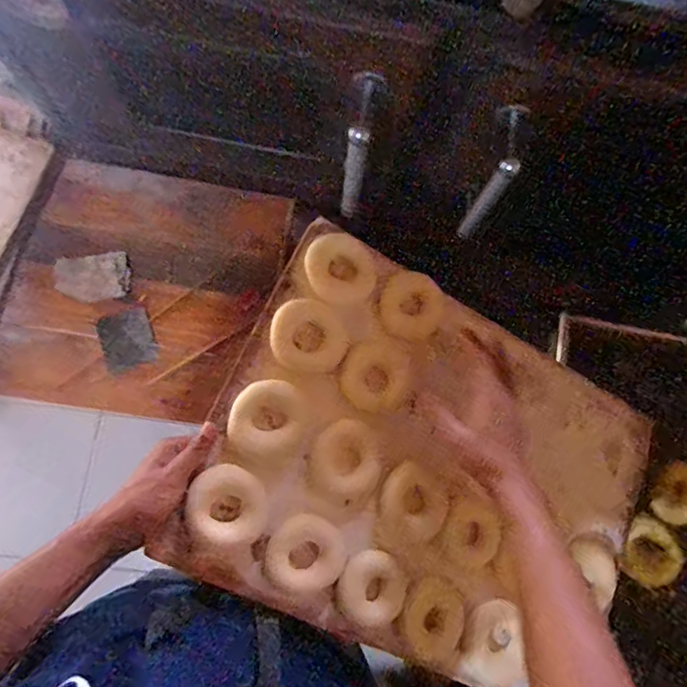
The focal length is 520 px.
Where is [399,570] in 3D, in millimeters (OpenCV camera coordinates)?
(65, 260, 595)

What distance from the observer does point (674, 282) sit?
0.710 m

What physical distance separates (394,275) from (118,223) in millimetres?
579

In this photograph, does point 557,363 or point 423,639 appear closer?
point 423,639

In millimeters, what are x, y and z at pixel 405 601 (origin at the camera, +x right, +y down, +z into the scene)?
(71, 295, 595)

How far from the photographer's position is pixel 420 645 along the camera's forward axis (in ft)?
1.954

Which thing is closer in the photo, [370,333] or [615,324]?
[370,333]

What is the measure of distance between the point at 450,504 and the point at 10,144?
0.963 m

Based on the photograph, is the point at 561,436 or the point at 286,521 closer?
the point at 286,521

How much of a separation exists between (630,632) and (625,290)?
0.506 m

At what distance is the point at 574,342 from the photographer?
76.1 centimetres

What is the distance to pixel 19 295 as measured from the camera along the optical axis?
3.025 feet

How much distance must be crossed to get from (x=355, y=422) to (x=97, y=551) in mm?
284

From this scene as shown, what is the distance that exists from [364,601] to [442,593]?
0.319 feet

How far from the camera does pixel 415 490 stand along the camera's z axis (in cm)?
60.4

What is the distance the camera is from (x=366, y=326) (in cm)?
62.1

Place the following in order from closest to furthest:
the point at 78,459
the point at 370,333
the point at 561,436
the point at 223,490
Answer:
the point at 223,490 < the point at 370,333 < the point at 561,436 < the point at 78,459

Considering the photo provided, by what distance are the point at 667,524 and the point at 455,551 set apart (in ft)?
1.340

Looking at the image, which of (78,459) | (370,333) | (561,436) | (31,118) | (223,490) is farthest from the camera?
(78,459)

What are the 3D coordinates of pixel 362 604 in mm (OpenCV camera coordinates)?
(22, 289, 578)

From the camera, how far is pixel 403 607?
0.593 m

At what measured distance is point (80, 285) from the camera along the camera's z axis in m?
0.952

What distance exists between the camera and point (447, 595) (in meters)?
0.610
